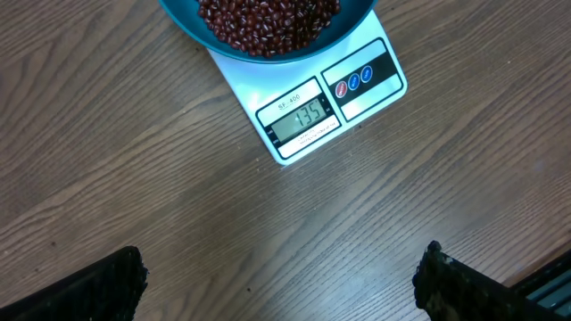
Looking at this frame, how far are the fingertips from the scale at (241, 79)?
211 mm away.
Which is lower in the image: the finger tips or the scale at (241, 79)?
In the image, the finger tips appear lower than the scale at (241, 79).
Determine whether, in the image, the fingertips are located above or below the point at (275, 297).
In the image, the fingertips are above the point at (275, 297).
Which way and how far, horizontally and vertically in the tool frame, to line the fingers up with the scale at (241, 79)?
Move the gripper 42 mm left and 21 mm up.
